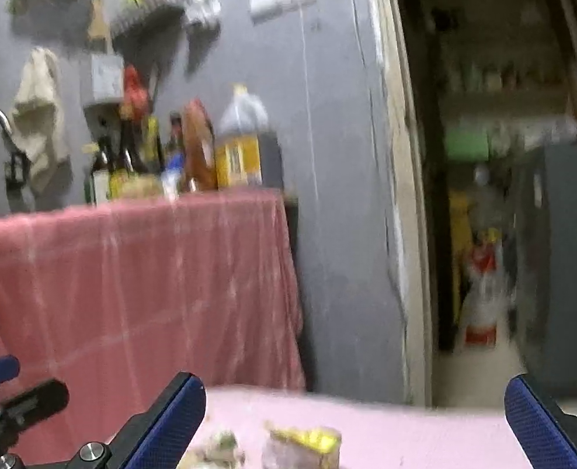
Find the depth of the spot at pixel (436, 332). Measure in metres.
Roughly 0.778 metres from the viewpoint.

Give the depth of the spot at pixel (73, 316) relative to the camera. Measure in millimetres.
319 millimetres or so.

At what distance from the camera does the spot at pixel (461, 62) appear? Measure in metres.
1.672 metres.

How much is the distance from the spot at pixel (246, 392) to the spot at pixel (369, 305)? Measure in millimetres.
Around 392 millimetres.

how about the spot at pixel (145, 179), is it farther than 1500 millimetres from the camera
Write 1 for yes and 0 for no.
0

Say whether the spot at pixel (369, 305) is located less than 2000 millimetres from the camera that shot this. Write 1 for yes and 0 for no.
1

